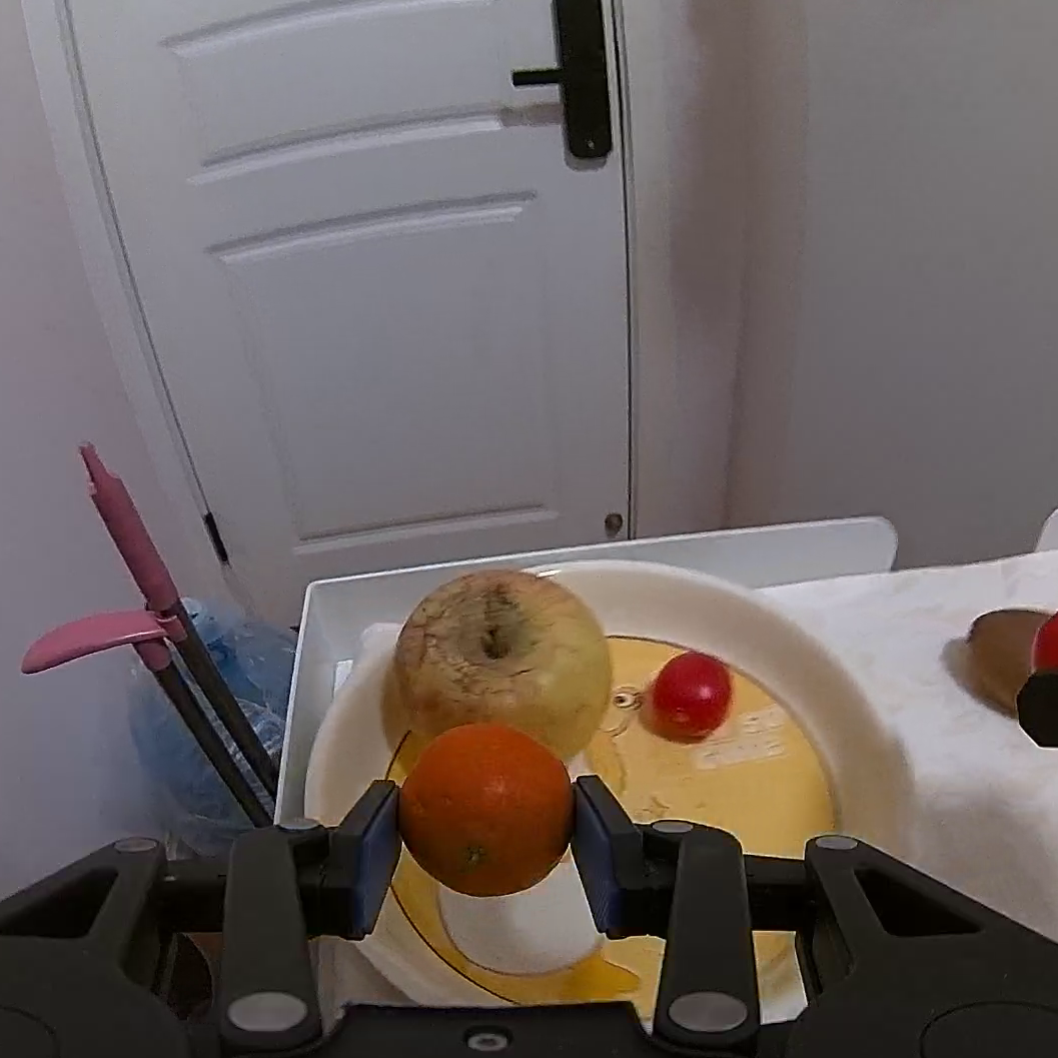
**Question:** If the arm is centered on the tomato seen at (x=690, y=695) and needs to be centered on the apple seen at (x=511, y=650), does it move right or left in the camera view?
**Answer:** left

**Question:** Switching sharp focus from the orange seen at (x=484, y=803) to the tomato seen at (x=690, y=695), should the focus distance move nearer or farther?
**Answer:** farther

**Question:** Suppose the orange seen at (x=484, y=803) and the apple seen at (x=511, y=650) traded spots. Would the orange seen at (x=484, y=803) then be nearer the camera than the apple seen at (x=511, y=650)?
**Answer:** no

**Question:** If a detector's box for the tomato seen at (x=690, y=695) landed squarely on the orange seen at (x=484, y=803), is the box displaced to the left or right of where it belongs?
**Answer:** left

